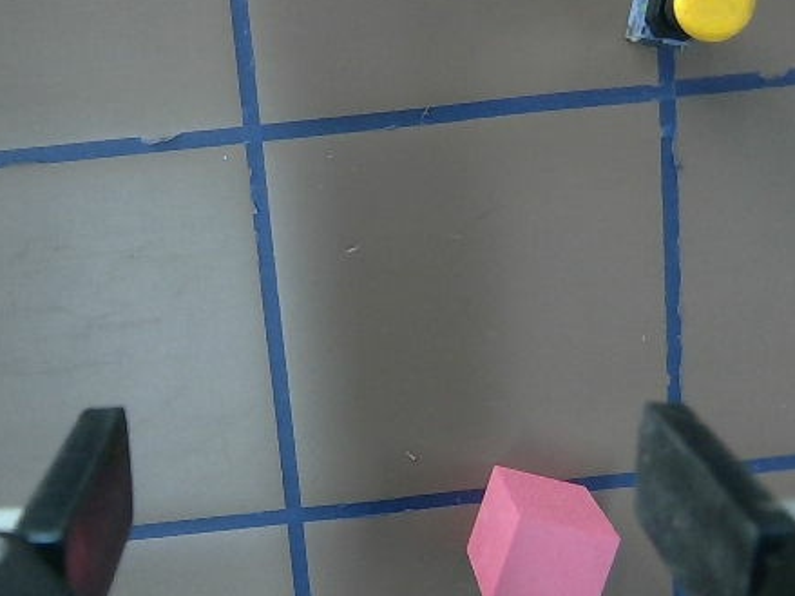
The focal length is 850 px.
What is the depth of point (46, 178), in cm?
48.4
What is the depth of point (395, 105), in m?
0.48
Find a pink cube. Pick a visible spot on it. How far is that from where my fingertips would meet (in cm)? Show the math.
Where the fingertips would meet: at (383, 421), depth ≈ 15.9 cm
Pink cube: at (544, 544), depth ≈ 45.7 cm
Forward = object depth - fingertip depth = 45.7 - 15.9 = 29.8 cm
Right of the fingertips ≈ 10.8 cm
Down from the fingertips ≈ 13.9 cm
Straight-line distance = √(forward² + right² + down²) = √(29.8² + 10.8² + 13.9²) = 34.6 cm
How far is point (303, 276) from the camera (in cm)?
49.6
